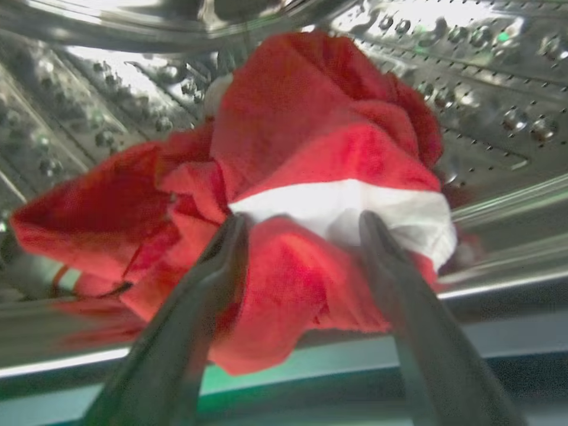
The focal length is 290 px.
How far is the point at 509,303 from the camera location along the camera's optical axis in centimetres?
8.8

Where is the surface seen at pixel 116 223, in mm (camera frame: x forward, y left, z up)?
(136, 75, -5)

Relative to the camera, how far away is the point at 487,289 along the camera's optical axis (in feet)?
0.296

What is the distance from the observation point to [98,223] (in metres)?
0.135

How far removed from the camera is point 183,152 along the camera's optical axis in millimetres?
150

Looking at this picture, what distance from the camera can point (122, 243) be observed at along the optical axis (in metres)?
0.131

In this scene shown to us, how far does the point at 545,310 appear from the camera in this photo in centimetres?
8.3

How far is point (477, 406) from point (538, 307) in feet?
0.190

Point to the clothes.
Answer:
(310, 136)

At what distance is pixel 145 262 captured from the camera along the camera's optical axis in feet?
0.429

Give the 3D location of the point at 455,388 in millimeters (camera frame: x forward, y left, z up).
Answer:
(52, -32, -33)

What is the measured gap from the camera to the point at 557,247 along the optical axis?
0.276 ft

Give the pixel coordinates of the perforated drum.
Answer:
(523, 95)
